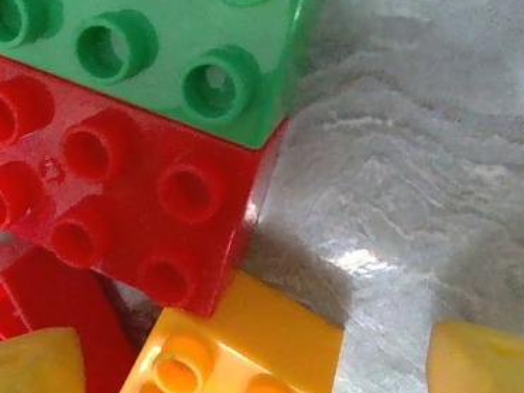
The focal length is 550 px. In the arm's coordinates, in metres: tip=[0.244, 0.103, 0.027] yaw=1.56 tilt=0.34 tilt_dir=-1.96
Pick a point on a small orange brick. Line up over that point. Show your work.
Small orange brick: at (228, 383)
Where the gripper would land: (256, 352)
Gap right in the picture ≈ -0.004 m
Gap up in the picture ≈ -0.005 m
Picture right, in the arm's axes = (cos(yaw), sin(yaw)) = (cos(1.56), sin(1.56)) = (0.011, 1.000)
Picture up, in the arm's axes = (-sin(yaw), cos(yaw)) = (-1.000, 0.011)
Move = gap right · picture right + gap up · picture up = -0.004 · (0.011, 1.000) + (-0.005) · (-1.000, 0.011) = (0.005, -0.004) m
Target = tip + move = (0.244, 0.103) + (0.005, -0.004) = (0.249, 0.099) m
Length of the move = √(0.005² + (-0.004)²) = 0.006 m
Lined up already (within 0.02 m)? 0.006 < 0.02, so yes
